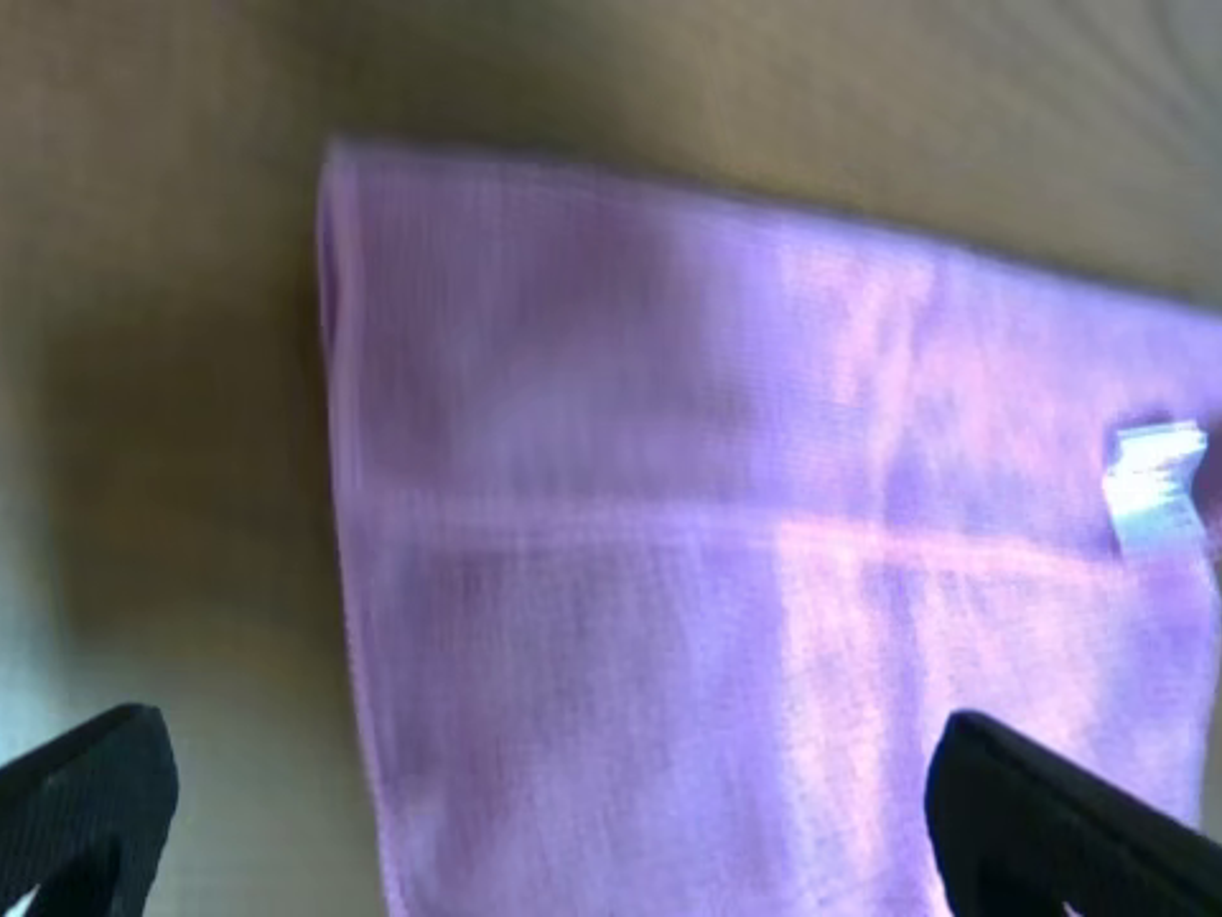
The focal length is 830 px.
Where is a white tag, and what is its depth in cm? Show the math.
Pixel: (1157, 449)
Opposite edges: (1154, 426), (1154, 551)
Apparent span = 551 − 426 = 125 px
Real span ≈ 4.3 cm
Distance from the camera = focal length × real span ÷ apparent span = 830 × 4.3 ÷ 125 = 28.6 cm
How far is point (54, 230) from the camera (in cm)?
14.0
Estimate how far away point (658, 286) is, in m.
0.192
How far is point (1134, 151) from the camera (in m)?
0.271
